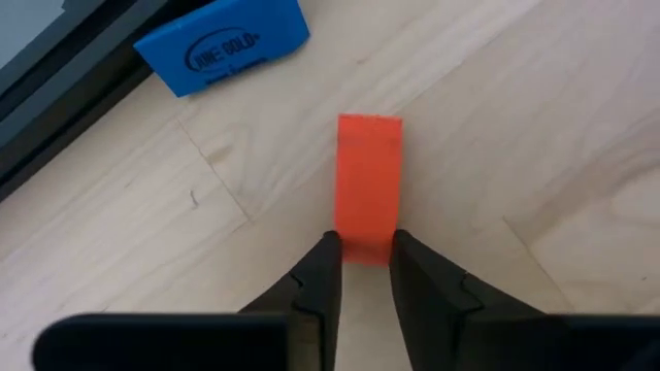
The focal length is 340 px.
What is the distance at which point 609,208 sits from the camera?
9.3cm

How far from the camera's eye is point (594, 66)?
92 millimetres

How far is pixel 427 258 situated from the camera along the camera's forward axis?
0.082 meters

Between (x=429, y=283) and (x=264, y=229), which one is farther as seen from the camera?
(x=264, y=229)

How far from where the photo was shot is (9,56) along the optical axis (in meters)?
0.097

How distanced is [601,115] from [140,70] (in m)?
0.137

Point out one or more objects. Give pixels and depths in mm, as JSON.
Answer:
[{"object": "small red eraser", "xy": [368, 186], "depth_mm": 92}, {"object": "blue eraser", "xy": [222, 46], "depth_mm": 97}]

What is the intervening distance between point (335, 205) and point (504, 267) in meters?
0.052

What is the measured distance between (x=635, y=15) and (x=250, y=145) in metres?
0.113

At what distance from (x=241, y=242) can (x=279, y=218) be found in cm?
1.4

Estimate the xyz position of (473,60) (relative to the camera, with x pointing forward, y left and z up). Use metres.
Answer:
(0.094, -0.041, 0.036)

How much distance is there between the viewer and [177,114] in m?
0.102

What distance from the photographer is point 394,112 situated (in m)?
0.097

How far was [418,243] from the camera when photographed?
0.091 meters

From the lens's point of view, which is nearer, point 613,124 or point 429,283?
point 429,283

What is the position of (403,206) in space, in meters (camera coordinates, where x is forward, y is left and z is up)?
(0.098, -0.021, -0.006)

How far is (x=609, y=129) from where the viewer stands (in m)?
0.092

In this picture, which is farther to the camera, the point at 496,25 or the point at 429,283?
the point at 496,25
